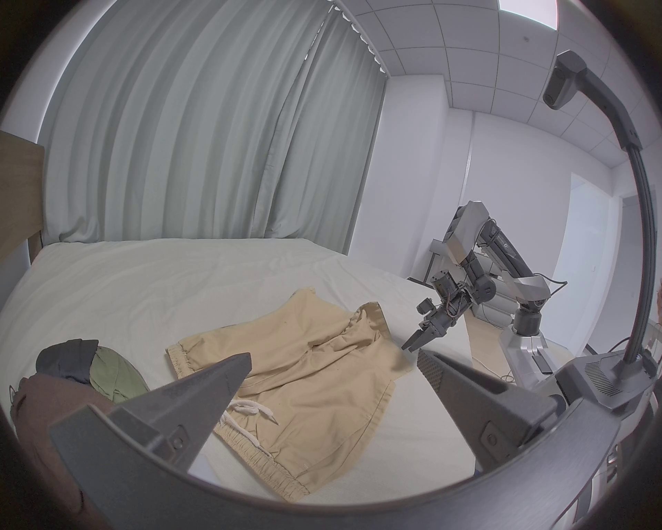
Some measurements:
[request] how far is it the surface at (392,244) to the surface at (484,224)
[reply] The estimated distance from the surface at (484,224) to the surface at (392,244) is 1.907 m.
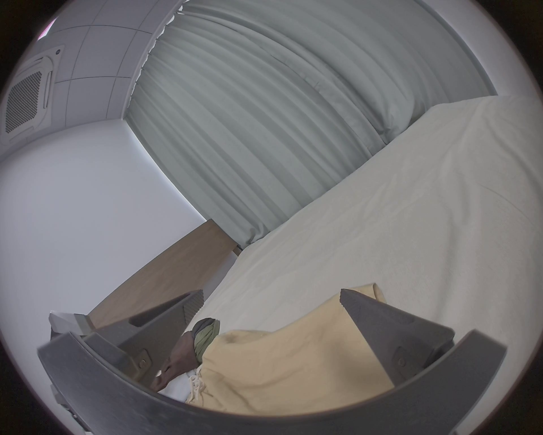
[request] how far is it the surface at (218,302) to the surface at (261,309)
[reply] The estimated distance from the surface at (261,309) to the surface at (218,302) is 0.441 m.
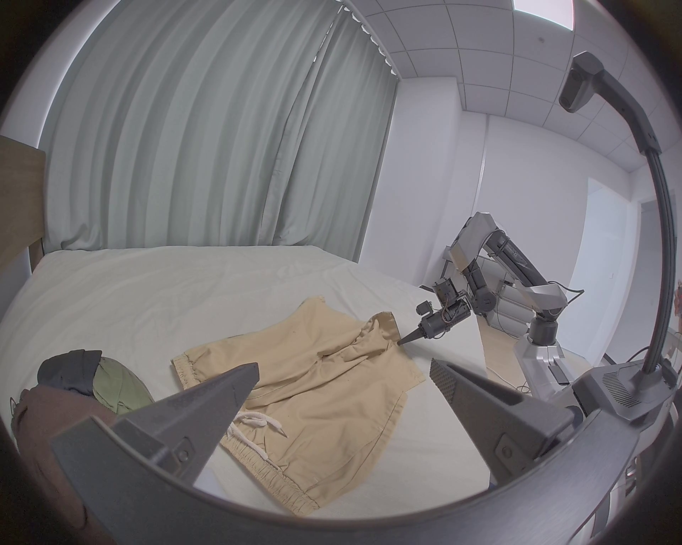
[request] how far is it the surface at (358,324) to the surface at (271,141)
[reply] The estimated distance from the surface at (271,141) to the surface at (358,324) is 1.301 m.
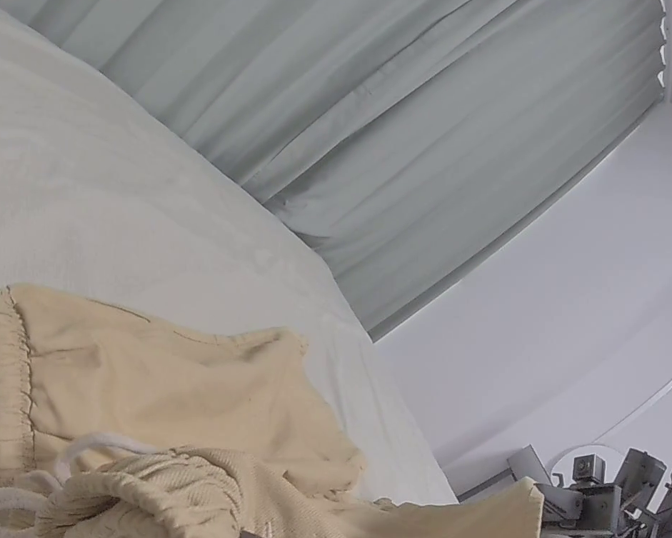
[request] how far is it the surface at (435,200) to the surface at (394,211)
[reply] The estimated distance from the surface at (394,211) to the surface at (435,200) is 0.226 m.
